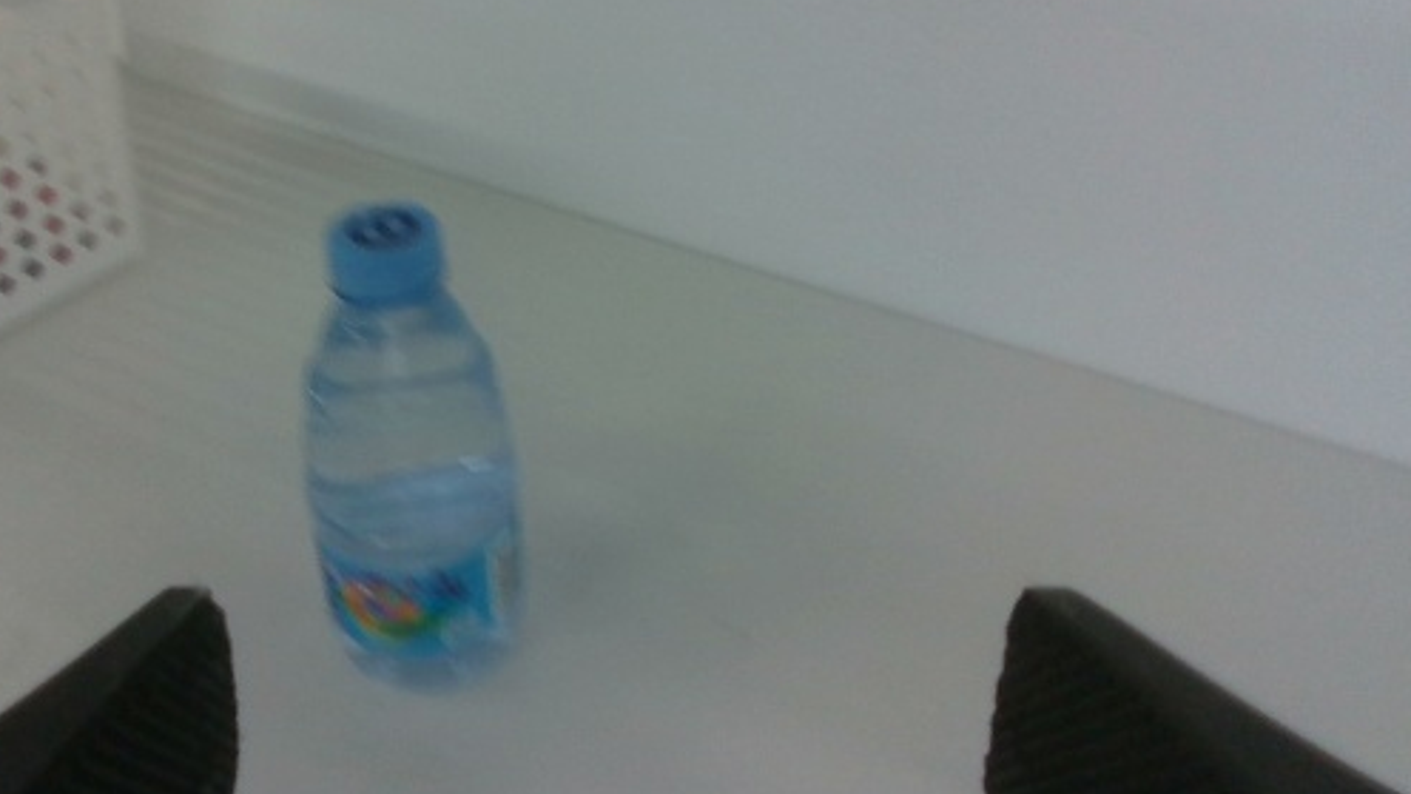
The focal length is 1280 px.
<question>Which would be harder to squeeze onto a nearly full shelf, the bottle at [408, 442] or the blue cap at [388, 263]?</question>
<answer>The bottle.</answer>
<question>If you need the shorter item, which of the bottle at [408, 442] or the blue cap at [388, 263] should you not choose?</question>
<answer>The bottle.</answer>
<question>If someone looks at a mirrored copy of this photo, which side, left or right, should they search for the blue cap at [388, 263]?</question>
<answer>Right.</answer>
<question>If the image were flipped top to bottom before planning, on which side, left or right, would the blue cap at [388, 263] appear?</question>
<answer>Left.</answer>
